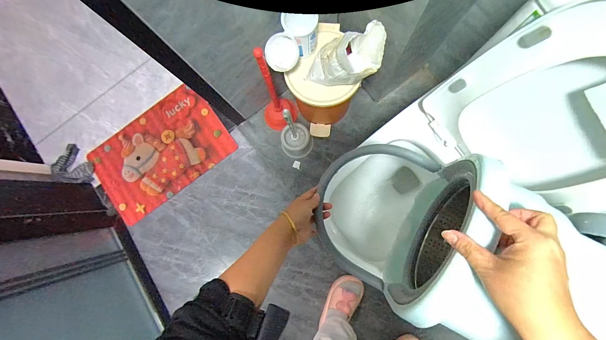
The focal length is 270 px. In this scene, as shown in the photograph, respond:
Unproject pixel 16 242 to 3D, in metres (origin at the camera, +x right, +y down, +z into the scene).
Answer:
(-0.790, 0.200, 0.733)

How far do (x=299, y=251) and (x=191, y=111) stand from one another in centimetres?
80.0

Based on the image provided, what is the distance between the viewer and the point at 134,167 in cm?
119.1

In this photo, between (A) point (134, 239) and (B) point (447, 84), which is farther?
(A) point (134, 239)

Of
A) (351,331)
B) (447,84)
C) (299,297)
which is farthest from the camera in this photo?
(299,297)

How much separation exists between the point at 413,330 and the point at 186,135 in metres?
1.272

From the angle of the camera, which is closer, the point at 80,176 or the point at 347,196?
the point at 347,196

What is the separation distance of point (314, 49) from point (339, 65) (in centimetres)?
18.7

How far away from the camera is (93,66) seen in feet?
4.181

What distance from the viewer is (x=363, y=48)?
73.8 centimetres

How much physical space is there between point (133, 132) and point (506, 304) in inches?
56.18

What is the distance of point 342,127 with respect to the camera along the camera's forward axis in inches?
46.17

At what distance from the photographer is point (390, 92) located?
1.174m

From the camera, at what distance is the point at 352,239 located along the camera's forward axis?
31.91 inches

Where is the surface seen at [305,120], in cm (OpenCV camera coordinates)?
(1.0, -21.6, 116.9)

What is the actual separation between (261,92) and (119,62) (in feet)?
2.574

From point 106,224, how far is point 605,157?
1568mm

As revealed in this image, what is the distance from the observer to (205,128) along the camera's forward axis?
1191 mm

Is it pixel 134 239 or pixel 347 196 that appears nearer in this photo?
pixel 347 196

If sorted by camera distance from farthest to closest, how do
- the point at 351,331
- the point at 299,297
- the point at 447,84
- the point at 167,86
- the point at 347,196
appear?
the point at 167,86 > the point at 299,297 > the point at 351,331 > the point at 347,196 > the point at 447,84

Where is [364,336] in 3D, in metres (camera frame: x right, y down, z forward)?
(0.245, 0.670, 1.067)

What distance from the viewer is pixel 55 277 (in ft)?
2.722

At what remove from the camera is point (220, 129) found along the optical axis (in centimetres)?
119.1
